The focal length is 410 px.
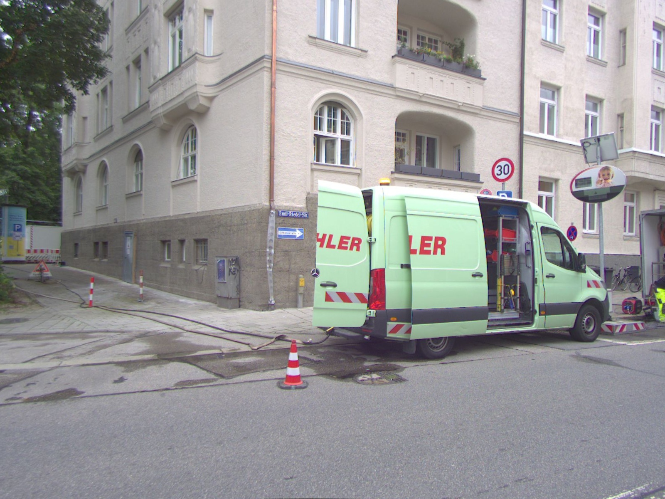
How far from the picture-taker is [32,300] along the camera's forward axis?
12.7 m

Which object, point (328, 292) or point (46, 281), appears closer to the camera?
point (328, 292)

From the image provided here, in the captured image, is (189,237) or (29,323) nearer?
(29,323)

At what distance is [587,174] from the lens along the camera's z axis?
32.0 feet

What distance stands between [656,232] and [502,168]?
5.65 m

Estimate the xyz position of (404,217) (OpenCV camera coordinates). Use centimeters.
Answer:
(106, -46, 614)

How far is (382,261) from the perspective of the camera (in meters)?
6.00

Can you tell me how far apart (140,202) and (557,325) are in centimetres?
1585

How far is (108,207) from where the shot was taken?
66.3 ft

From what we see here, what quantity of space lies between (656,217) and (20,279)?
2371 cm

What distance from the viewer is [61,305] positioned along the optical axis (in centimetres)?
1175

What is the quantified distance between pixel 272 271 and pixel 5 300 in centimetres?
864

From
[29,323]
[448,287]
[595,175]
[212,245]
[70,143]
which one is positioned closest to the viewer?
[448,287]

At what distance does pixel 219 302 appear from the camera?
11.6 m

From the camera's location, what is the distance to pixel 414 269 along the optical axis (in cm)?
606

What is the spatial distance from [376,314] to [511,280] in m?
3.31

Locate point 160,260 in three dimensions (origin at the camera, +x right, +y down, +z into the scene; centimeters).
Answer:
(-674, 43, 1567)

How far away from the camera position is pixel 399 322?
6.12m

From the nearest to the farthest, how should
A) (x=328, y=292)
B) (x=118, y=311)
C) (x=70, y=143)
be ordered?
(x=328, y=292) → (x=118, y=311) → (x=70, y=143)

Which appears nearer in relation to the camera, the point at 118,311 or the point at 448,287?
the point at 448,287

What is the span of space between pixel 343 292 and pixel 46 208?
49184 mm

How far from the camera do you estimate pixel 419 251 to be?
617 centimetres

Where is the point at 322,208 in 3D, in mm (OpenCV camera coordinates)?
(-140, -551, 5764)
